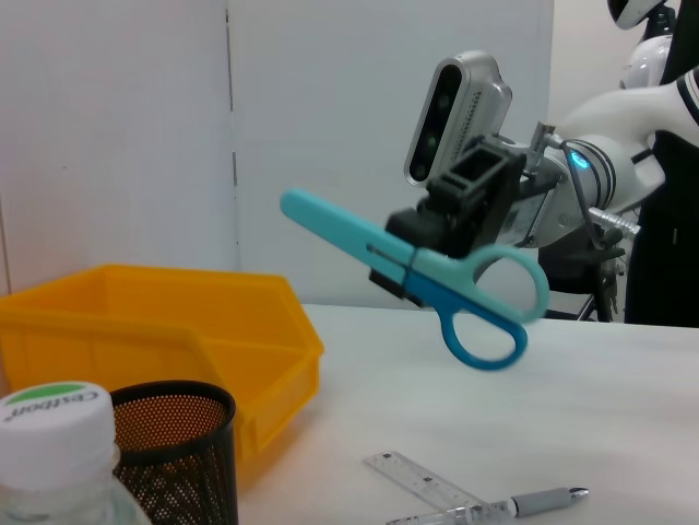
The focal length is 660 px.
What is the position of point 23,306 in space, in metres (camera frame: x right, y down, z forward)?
(-0.244, 0.032, 0.516)

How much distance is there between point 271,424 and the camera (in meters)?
0.469

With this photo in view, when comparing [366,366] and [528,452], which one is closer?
[528,452]

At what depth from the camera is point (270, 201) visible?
0.884 meters

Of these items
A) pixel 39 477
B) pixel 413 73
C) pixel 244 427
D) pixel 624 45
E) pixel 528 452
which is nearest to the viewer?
pixel 39 477

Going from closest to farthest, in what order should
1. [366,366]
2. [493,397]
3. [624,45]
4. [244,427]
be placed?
[244,427], [493,397], [366,366], [624,45]

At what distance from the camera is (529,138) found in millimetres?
813

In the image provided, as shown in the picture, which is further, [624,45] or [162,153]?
[624,45]

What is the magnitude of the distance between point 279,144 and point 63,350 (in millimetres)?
460

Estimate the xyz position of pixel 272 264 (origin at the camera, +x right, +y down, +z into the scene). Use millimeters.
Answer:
(-94, -1, 905)

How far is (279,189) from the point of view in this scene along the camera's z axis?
2.881ft

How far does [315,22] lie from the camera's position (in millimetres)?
820

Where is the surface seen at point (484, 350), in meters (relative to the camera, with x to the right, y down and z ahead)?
(0.151, 0.091, 0.706)

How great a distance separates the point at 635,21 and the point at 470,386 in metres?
1.563

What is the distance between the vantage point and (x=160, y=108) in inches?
27.82

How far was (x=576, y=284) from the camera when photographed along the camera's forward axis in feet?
5.620

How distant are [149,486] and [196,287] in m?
0.273

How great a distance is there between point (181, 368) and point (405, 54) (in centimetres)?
52.5

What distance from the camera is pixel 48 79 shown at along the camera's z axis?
0.548 meters

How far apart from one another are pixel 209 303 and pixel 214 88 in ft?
1.164

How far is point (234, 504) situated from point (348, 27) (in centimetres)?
62.3

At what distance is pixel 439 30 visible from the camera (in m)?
0.798
